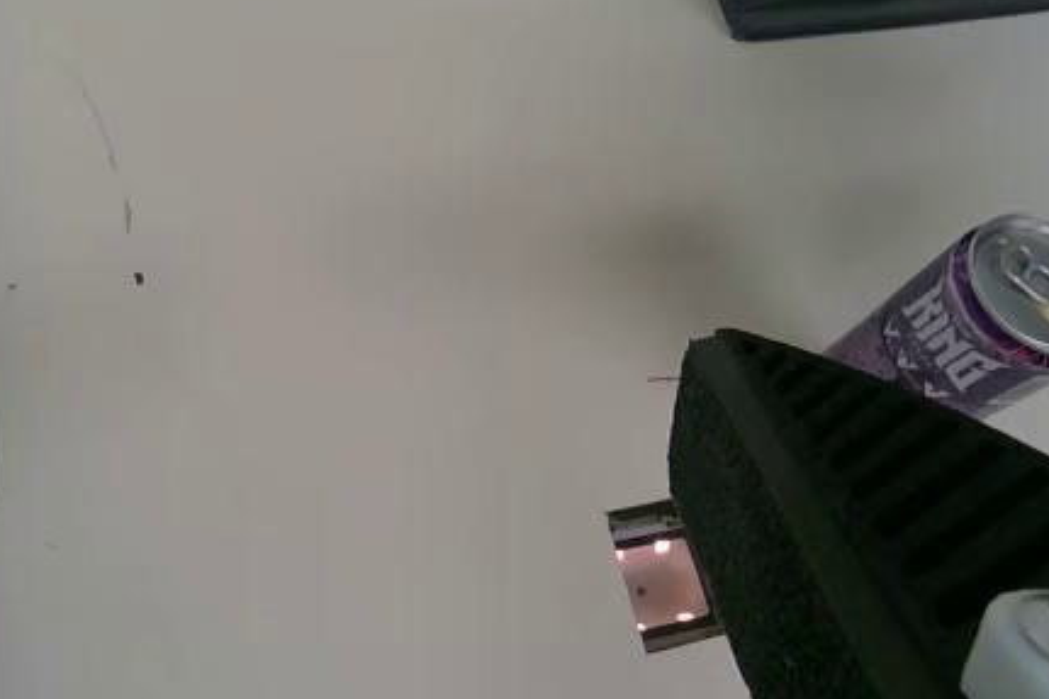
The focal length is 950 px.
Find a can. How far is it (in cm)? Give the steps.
Location: (1013, 310)
Edge pixels: (930, 263), (1036, 390)
Apparent size = √((1036 − 930)² + (390 − 263)²) = 165 px
Physical size ≈ 5.4 cm
Distance from the camera = focal length × physical size ÷ apparent size = 950 × 5.4 ÷ 165 = 31.1 cm
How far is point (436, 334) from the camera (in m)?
0.45
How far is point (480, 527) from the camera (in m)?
0.41
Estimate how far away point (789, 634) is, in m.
0.08
